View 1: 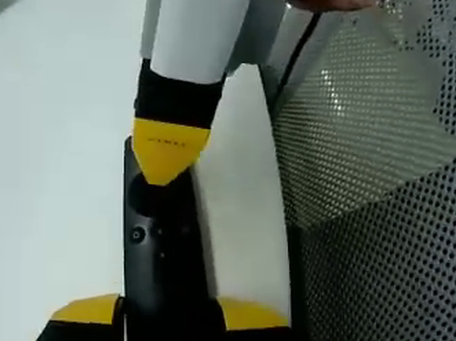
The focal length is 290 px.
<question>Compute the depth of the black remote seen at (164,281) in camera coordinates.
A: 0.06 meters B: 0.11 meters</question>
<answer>B: 0.11 meters</answer>
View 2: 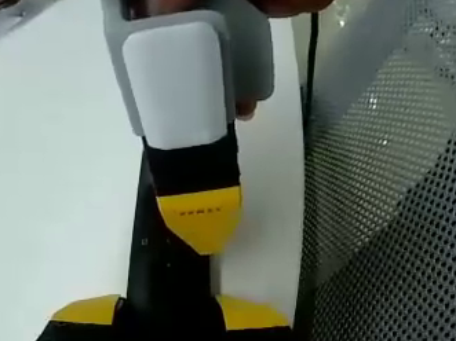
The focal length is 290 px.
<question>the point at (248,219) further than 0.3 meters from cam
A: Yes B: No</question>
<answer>B: No</answer>
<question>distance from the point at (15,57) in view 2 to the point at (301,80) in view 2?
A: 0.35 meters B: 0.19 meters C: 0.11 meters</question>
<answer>A: 0.35 meters</answer>
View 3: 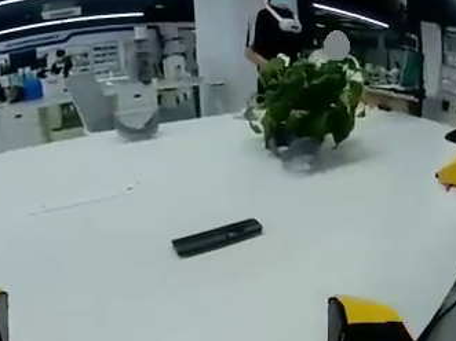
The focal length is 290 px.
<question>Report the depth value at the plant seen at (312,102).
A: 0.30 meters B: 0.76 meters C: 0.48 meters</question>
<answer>B: 0.76 meters</answer>
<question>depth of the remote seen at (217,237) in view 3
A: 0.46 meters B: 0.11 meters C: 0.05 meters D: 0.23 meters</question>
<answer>A: 0.46 meters</answer>
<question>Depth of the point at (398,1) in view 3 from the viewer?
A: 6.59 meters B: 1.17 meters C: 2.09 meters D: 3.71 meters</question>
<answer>B: 1.17 meters</answer>
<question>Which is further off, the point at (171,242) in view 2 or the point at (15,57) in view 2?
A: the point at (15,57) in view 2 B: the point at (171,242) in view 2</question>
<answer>A: the point at (15,57) in view 2</answer>
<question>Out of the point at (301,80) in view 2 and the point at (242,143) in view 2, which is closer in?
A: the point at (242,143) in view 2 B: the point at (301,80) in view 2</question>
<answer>A: the point at (242,143) in view 2</answer>
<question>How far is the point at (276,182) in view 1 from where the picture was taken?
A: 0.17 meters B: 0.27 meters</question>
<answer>A: 0.17 meters</answer>
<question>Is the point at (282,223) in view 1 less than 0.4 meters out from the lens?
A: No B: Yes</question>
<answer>B: Yes</answer>
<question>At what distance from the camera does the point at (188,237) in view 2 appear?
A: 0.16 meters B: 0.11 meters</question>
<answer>B: 0.11 meters</answer>
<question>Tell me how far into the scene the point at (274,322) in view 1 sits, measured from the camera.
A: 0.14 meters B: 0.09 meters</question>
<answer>B: 0.09 meters</answer>
